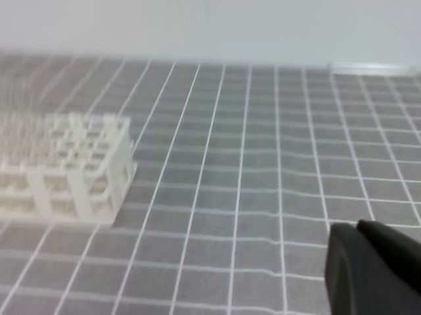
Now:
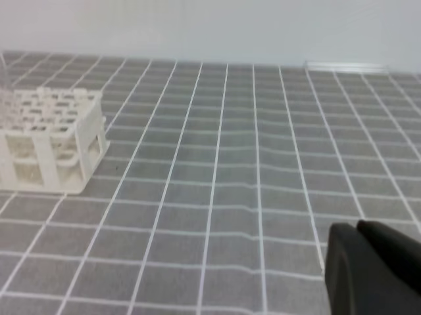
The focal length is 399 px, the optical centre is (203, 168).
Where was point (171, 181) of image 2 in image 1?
[196, 210]
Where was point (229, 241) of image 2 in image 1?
[253, 279]
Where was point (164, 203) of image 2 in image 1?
[190, 235]
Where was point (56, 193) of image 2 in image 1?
[90, 223]
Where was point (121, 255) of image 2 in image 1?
[152, 294]
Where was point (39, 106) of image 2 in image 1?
[71, 137]
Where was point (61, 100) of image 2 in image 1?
[92, 129]
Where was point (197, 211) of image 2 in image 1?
[222, 245]
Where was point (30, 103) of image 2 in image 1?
[63, 133]
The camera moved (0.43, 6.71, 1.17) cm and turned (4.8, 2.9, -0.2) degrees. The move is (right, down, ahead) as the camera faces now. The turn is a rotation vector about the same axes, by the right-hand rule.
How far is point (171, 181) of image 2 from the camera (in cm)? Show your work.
In image 1: (196, 210)
Lens distortion: small
Corrected for the turn = (196, 210) rotated by (-4.8, -2.9, 0.2) degrees = (175, 244)
Disparity in y = 244 - 181 = 63 px
Pixels from centre = 244 - 168 = 76 px
Depth = (focal length * move down - pixels from centre * move ahead) / disparity = (399 * 6.71 - 76 * 1.17) / 63 = (2677.29 - 88.92) / 63 = 2588.37 / 63 = 41.1 cm
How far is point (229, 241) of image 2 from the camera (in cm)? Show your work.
In image 1: (253, 279)
Lens distortion: small
Corrected for the turn = (253, 279) rotated by (-4.8, -2.9, 0.2) degrees = (233, 315)
Disparity in y = 315 - 241 = 74 px
Pixels from centre = 315 - 168 = 147 px
Depth = (focal length * move down - pixels from centre * move ahead) / disparity = (399 * 6.71 - 147 * 1.17) / 74 = (2677.29 - 171.99) / 74 = 2505.3 / 74 = 33.9 cm
